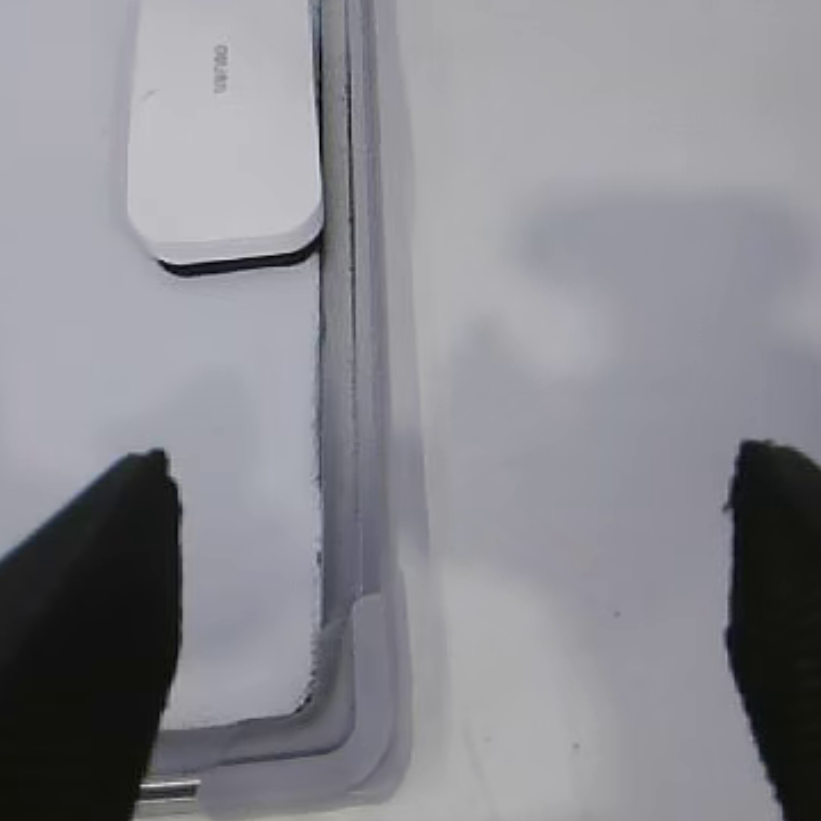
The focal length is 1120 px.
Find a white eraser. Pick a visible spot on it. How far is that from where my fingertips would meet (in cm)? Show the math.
Where the fingertips would meet: at (450, 519), depth ≈ 12.1 cm
White eraser: at (224, 188), depth ≈ 35.6 cm
Forward = object depth − fingertip depth = 35.6 − 12.1 = 23.5 cm
Right of the fingertips ≈ -7.4 cm
Down from the fingertips ≈ -5.6 cm
Straight-line distance = √(forward² + right² + down²) = √(23.5² + (-7.4)² + (-5.6)²) = 25.3 cm
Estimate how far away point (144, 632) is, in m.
0.107
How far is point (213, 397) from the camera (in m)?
0.337
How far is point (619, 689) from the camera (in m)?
0.295
